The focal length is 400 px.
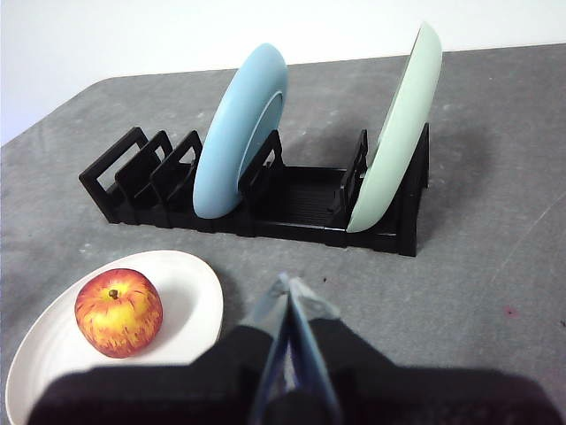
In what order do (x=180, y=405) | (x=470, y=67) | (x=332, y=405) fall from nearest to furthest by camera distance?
1. (x=180, y=405)
2. (x=332, y=405)
3. (x=470, y=67)

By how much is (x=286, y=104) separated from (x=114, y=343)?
0.483 metres

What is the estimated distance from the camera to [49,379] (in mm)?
362

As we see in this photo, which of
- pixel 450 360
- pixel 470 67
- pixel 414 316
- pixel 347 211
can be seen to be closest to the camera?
pixel 450 360

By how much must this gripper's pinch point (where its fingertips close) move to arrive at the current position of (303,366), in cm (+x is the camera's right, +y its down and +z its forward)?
(0.4, 1.2, -3.5)

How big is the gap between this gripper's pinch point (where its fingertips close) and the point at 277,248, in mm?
305

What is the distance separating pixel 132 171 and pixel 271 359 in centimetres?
46.7

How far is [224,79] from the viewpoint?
2.728ft

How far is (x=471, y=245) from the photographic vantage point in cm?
38.1

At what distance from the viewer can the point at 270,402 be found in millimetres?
91

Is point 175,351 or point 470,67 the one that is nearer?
point 175,351

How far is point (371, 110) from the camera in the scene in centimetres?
61.0

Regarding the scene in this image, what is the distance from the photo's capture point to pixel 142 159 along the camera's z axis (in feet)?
1.710

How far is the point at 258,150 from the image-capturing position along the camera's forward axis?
1.475 ft

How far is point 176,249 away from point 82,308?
0.485 ft

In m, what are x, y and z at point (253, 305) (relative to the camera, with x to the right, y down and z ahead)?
(-0.036, 0.092, 0.387)

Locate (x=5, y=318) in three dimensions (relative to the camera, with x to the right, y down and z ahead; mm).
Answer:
(-319, 120, 448)

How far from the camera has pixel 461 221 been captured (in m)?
0.406

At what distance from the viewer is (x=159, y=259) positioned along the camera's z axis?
43.3 cm

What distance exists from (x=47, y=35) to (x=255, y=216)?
856 mm

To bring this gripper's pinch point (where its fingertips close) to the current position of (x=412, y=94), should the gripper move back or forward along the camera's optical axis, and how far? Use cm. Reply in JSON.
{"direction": "forward", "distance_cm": 14.9}

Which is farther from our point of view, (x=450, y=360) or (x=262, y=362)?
(x=450, y=360)

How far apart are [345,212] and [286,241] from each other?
79 millimetres

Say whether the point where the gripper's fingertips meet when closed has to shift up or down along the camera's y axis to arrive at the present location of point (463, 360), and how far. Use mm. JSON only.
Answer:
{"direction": "down", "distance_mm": 87}

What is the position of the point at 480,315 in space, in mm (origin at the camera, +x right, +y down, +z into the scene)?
(156, 85, 328)

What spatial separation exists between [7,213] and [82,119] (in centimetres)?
29.6

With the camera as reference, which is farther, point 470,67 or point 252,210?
point 470,67
